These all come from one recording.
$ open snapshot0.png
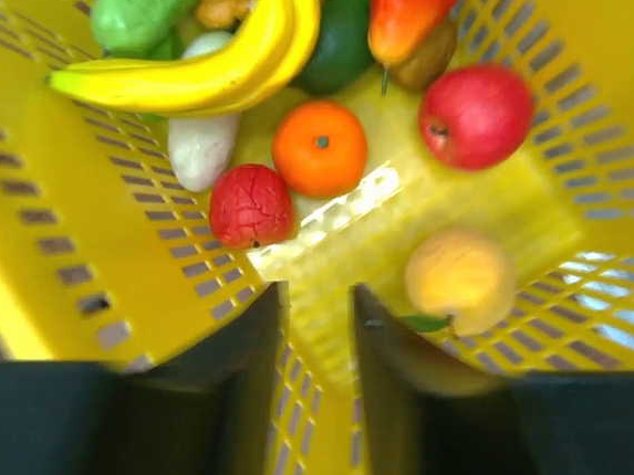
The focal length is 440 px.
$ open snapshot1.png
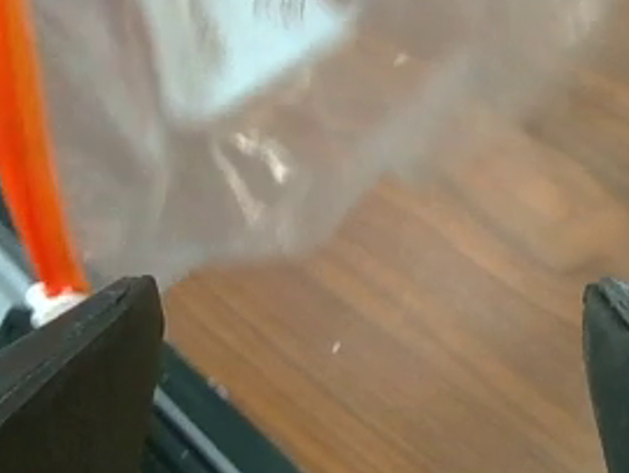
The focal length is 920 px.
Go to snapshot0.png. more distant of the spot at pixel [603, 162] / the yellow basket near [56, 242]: The spot at pixel [603, 162]
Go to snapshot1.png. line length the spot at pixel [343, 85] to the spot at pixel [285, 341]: 13.2 centimetres
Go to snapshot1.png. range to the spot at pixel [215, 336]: 49.2 centimetres
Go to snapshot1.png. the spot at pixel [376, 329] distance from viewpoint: 43.6 centimetres
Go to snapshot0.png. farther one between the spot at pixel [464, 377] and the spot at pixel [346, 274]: The spot at pixel [346, 274]
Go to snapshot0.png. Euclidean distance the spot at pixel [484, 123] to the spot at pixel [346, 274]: 16.2 centimetres
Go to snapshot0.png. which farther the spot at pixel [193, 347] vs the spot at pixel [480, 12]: The spot at pixel [480, 12]
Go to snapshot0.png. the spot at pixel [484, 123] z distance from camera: 29.4 centimetres
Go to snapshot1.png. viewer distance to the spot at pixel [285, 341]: 46.6 centimetres
